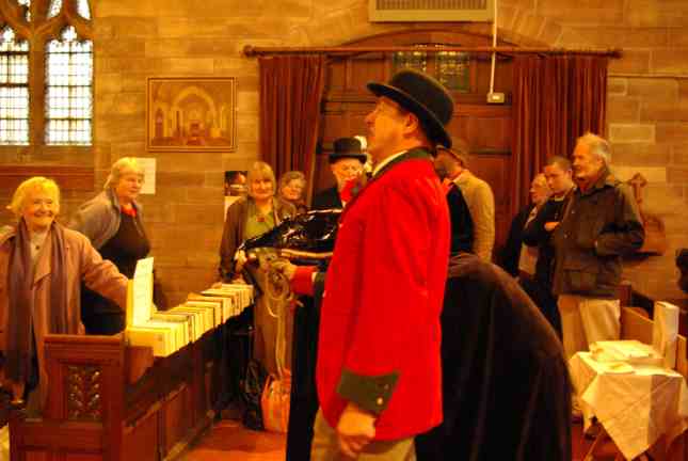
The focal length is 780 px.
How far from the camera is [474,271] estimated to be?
2121 mm

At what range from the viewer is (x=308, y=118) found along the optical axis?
6.08 meters

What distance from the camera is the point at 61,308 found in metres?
3.41

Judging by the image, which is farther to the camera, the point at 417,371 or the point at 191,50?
the point at 191,50

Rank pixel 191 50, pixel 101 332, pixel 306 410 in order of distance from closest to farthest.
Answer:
pixel 306 410, pixel 101 332, pixel 191 50

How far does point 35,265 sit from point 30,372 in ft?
1.51

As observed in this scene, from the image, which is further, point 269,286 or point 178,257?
point 178,257

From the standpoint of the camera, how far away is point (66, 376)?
2877 mm

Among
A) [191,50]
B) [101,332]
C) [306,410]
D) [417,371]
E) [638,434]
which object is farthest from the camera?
[191,50]

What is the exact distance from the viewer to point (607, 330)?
159 inches

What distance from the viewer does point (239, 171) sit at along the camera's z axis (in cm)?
627

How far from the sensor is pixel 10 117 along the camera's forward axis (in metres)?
7.00

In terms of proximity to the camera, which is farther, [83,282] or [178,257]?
[178,257]

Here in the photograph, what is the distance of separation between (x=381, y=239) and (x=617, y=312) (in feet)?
8.99

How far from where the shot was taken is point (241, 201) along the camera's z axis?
181 inches

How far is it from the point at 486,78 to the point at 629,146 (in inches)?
47.7

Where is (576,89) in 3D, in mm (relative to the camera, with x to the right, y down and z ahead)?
(1753, -1066, 5902)

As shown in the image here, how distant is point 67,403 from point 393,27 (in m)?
4.14

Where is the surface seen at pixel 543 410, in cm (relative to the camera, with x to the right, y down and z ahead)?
(54, 48, 211)

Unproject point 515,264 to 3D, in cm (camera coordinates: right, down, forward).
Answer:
(123, 24, 562)

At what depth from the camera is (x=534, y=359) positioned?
209 cm

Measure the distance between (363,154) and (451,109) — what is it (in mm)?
2393

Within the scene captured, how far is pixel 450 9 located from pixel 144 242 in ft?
10.2
